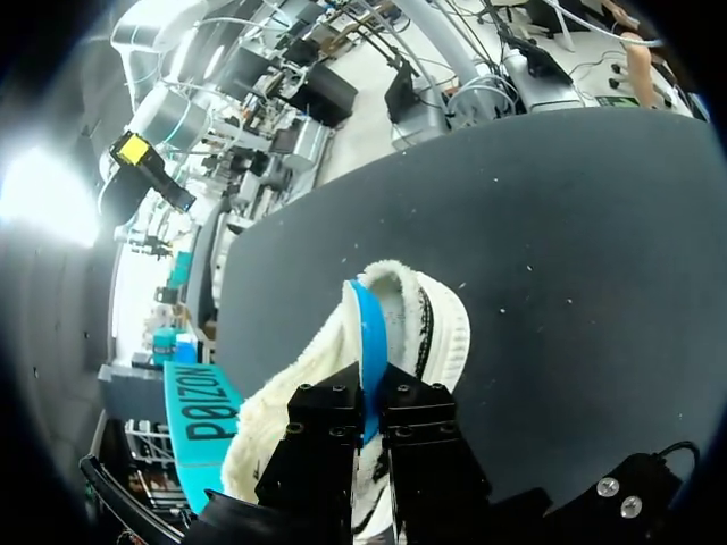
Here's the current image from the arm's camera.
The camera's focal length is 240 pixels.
[request] i need the depth for the point at column 240, row 270
(in centimeters) Leave out the unit.
[reply] 46.9
[request] At what distance from the camera does the point at column 554, row 293 appear in centimeters? Leave out the unit.
[reply] 10.7
[request] what depth is the point at column 433, row 135 at
(in centimeters) Leave out the unit.
[reply] 77.7
[request] What's the camera's distance to the point at column 331, row 403 in centimeters? Leave out the unit.
[reply] 7.4
